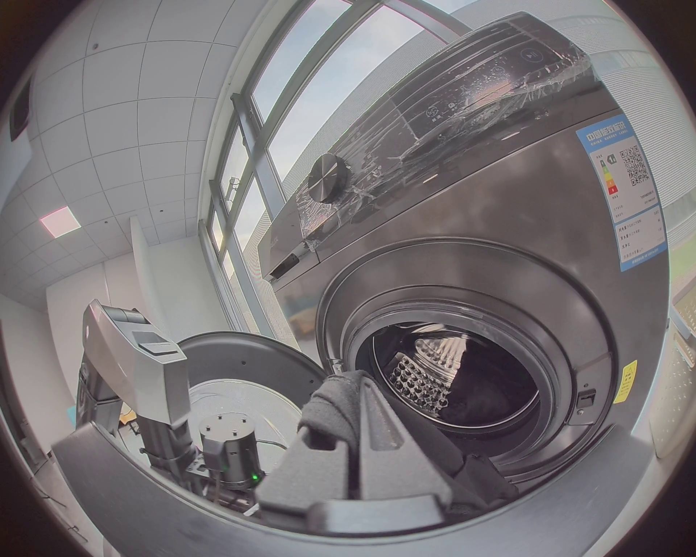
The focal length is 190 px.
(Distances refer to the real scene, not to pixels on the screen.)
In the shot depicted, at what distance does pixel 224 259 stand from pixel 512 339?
11.967 feet

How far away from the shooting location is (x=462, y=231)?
13.9 cm

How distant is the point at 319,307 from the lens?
30.4 centimetres

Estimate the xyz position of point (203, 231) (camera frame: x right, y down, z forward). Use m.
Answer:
(-2.784, -0.896, 3.019)

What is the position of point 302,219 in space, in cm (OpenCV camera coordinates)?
(-6.6, -8.5, 26.0)

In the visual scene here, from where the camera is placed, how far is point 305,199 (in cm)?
24.9

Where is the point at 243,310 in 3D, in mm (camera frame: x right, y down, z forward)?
(-1778, 556, 2920)

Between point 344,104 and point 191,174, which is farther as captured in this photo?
point 191,174

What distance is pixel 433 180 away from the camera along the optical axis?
0.450ft

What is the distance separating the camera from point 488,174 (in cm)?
11.0

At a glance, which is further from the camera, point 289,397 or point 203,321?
point 203,321

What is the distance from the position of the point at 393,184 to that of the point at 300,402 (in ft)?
1.209

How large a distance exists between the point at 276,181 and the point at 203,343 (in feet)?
4.686

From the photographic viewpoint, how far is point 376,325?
238mm

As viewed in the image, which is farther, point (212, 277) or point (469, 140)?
point (212, 277)

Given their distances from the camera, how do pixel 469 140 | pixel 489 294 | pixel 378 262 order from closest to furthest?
1. pixel 469 140
2. pixel 489 294
3. pixel 378 262

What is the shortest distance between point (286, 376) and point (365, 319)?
0.614 ft

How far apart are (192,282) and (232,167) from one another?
2311mm

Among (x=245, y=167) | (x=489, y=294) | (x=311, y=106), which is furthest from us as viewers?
(x=245, y=167)

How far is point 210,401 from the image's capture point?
243 millimetres

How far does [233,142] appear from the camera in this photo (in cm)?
161.3

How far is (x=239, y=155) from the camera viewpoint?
1623 millimetres

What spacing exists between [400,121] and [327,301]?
245 millimetres
